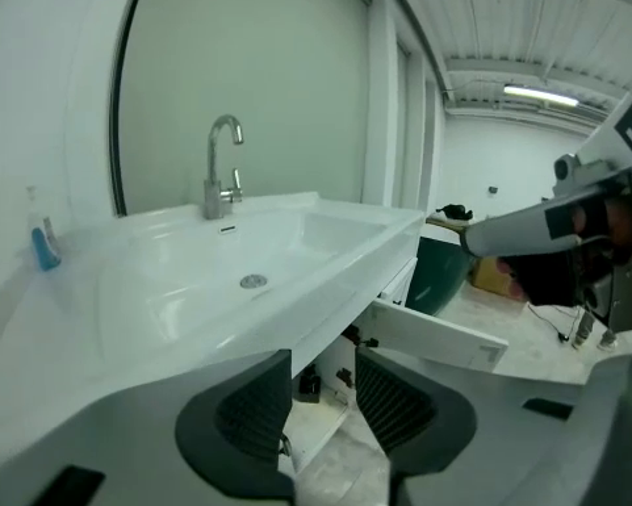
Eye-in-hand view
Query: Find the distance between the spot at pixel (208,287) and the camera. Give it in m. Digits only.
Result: 0.442
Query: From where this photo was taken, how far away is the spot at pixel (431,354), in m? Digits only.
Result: 0.348
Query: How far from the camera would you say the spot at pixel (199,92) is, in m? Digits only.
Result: 0.520
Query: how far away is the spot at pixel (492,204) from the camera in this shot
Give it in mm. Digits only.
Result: 3182
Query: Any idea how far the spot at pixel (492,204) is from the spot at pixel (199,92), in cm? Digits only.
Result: 483.6
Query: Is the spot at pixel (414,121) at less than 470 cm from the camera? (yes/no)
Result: yes
